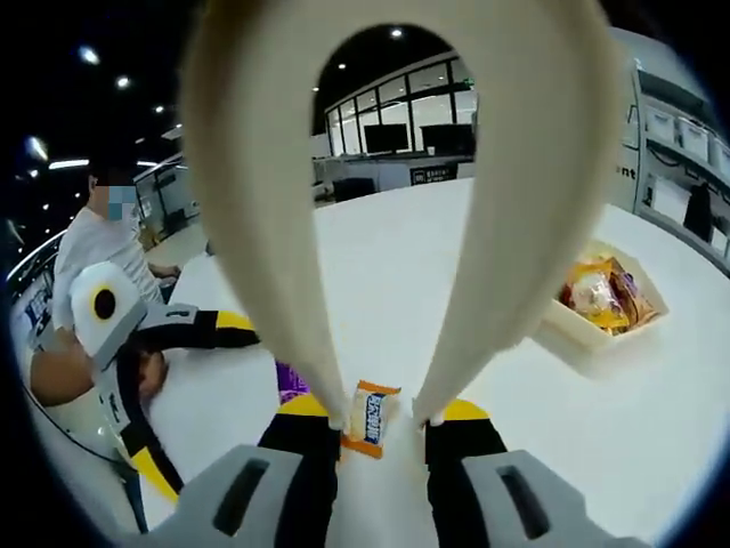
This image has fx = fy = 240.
Range to the small orange-and-white wrapped snack at pixel (370, 418), in centimeters? Digits only. 12.0
Let me know the depth of the point at (358, 475). I need it in centimeters. Digits only. 9.6
what depth is the point at (398, 81) at
I need it in centimeters. Digits only. 307.6
